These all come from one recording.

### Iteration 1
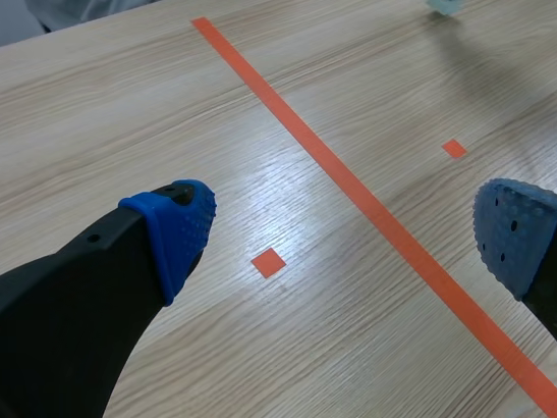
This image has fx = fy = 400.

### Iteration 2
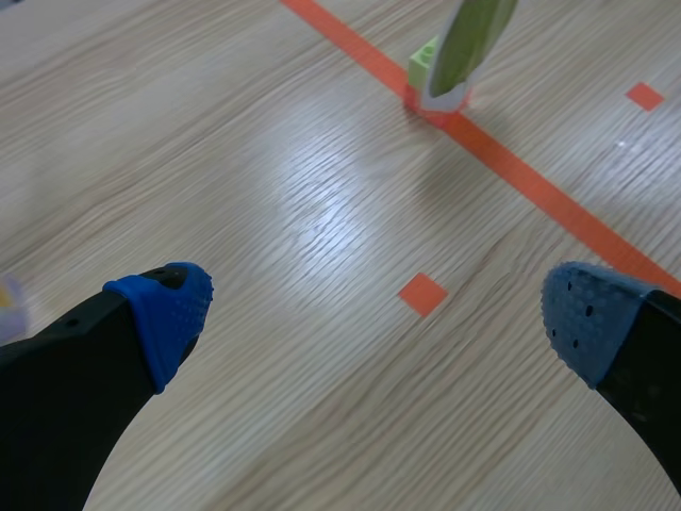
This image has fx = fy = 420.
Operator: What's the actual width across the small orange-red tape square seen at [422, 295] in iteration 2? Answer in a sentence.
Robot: To fit around the small orange-red tape square seen at [422, 295] in iteration 2, the fingers should spread 0.8 inches.
